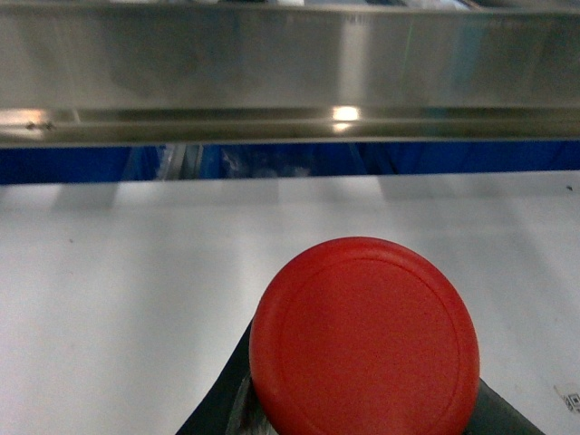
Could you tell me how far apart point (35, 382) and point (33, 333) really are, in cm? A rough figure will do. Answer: about 4 cm
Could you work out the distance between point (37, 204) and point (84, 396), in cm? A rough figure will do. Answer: about 20 cm
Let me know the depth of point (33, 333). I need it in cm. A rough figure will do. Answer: about 27 cm
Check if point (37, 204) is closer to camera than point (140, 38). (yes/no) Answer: no
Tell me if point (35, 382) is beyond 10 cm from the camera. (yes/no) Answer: yes
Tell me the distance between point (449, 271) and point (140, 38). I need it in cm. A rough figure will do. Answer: about 30 cm
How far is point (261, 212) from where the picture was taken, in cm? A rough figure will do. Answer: about 35 cm
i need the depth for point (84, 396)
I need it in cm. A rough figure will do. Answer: about 24 cm
